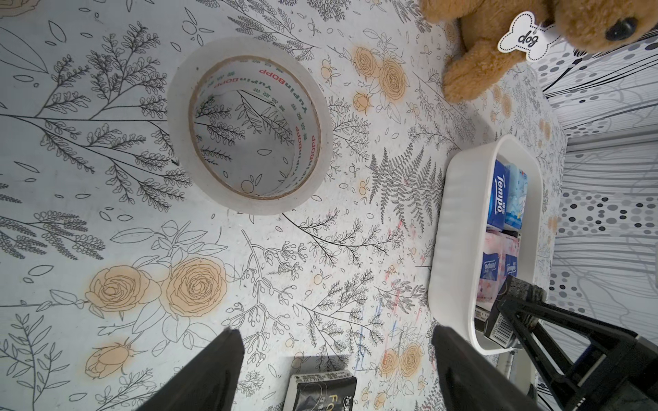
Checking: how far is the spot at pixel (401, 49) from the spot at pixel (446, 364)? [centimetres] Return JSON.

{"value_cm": 29.2}

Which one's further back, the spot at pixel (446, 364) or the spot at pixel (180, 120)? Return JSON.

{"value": "spot at pixel (180, 120)"}

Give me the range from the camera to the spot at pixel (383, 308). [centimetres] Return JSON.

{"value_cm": 26.2}

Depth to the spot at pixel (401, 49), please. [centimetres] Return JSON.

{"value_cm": 26.6}

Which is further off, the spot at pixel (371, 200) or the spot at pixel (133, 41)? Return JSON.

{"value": "spot at pixel (371, 200)"}

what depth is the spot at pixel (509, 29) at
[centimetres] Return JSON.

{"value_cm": 24.8}

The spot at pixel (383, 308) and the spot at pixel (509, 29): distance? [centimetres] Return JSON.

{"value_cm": 31.4}

